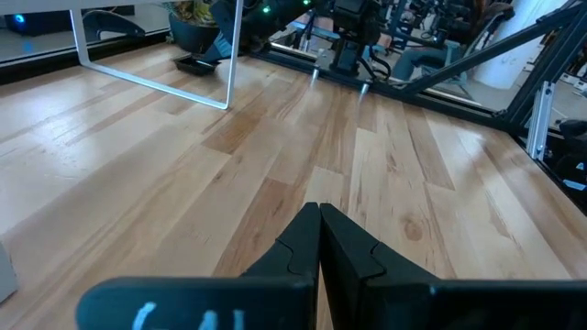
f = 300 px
Which has the larger distance to the camera, point (x=414, y=100) or point (x=316, y=123)? point (x=414, y=100)
Find the real distance, not the image one, between point (x=143, y=209) and point (x=414, y=176). In m, please. Leave out the unit. 0.32
How much distance separates the camera from point (x=485, y=197)? In m, please. Leave out the unit. 0.38
depth of point (x=321, y=102)
In m, please. Leave out the unit. 0.53
Looking from the camera, how much further away is point (x=414, y=176) than point (x=355, y=265)? In m, please. Leave out the unit. 0.32
Say the depth of point (x=143, y=209). In m, please. Leave out the unit. 0.24
If I drew a straight line from point (x=321, y=102) to point (x=355, y=265), how long would it be? In m, please. Leave out the unit. 0.49
how far between point (x=414, y=100) and point (x=316, y=123)
In m, please. Leave out the unit. 0.29
